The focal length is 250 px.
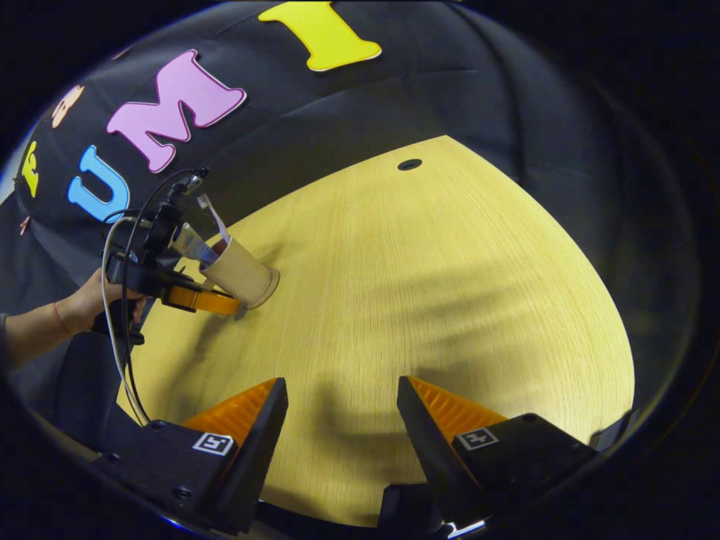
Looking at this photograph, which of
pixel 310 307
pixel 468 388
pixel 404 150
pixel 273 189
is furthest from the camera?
pixel 273 189

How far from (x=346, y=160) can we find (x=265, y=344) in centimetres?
52.9

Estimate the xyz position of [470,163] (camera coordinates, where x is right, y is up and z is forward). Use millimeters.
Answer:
(212, 223, 377)

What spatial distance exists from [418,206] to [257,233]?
15.78 inches

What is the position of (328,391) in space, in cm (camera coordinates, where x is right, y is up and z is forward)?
(-2.8, -13.8, 21.1)

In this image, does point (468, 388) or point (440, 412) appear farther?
point (468, 388)

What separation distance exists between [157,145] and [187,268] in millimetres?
488

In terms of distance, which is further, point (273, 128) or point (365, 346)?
point (273, 128)

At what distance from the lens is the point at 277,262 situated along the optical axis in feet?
1.38

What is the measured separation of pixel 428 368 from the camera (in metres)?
0.19

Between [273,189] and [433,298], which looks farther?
[273,189]

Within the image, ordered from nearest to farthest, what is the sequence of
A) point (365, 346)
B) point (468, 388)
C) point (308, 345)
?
point (468, 388) → point (365, 346) → point (308, 345)

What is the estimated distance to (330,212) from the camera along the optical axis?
1.519 ft

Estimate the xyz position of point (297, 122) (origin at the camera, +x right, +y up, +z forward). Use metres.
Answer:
(-0.131, 0.391, 0.449)

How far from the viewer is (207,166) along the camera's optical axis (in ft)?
1.60

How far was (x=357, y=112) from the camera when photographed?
0.45 metres

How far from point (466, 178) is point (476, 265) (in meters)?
0.21

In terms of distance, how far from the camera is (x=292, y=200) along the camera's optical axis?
1.966 ft

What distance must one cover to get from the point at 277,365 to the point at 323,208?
0.36 meters

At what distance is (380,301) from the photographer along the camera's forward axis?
26.7 centimetres

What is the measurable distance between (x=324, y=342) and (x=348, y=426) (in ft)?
0.37

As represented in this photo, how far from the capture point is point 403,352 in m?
0.21

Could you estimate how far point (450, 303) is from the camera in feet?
0.74
